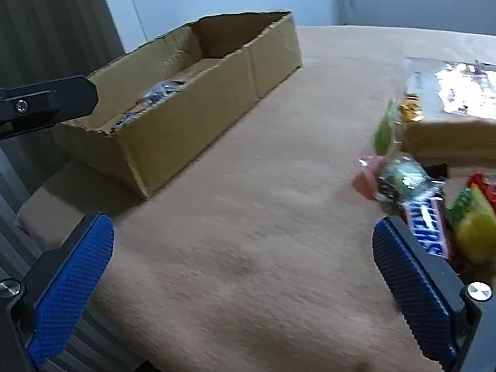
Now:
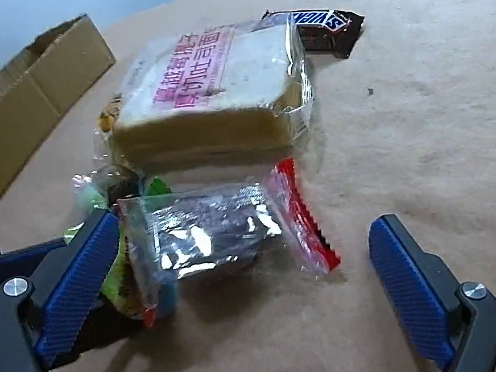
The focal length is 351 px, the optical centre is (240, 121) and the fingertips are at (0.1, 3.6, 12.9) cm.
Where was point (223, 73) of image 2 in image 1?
[494, 99]
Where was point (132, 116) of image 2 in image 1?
[431, 115]
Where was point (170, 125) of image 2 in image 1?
[463, 128]
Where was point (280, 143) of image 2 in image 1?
out of view
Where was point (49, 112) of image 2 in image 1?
[250, 95]
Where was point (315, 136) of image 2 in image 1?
out of view
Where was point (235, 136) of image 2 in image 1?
out of view
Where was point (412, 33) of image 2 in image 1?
out of view
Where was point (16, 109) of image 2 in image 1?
[228, 81]
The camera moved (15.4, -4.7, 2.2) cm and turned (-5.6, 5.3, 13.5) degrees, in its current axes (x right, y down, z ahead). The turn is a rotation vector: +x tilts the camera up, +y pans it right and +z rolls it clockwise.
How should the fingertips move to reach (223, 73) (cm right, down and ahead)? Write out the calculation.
Same point in image 1: (494, 99)
Lens distortion: too large to triangulate
Depth ~ 18.0 cm
Right of the camera = (x - centre x) * depth / focal length = (223 - 240) * 18.0 / 351 = -0.9 cm
Down from the camera = (y - centre y) * depth / focal length = (73 - 121) * 18.0 / 351 = -2.5 cm
From the fingertips = (right, down, depth) - fingertips = (-0.9, -2.5, 18.0) - (0.1, 3.6, 12.9) = (-1.0, -6.1, 5.1) cm
Between the fingers? no
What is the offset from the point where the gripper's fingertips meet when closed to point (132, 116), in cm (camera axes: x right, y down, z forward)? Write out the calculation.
Same point in image 1: (431, 115)
Lens distortion: too large to triangulate
Depth ~ 18.2 cm
Right of the camera ~ -5.8 cm
Down from the camera ~ -0.3 cm
From the fingertips = (right, down, depth) - fingertips = (-5.8, -0.3, 18.2) - (0.1, 3.6, 12.9) = (-5.9, -3.9, 5.3) cm
Between the fingers? no
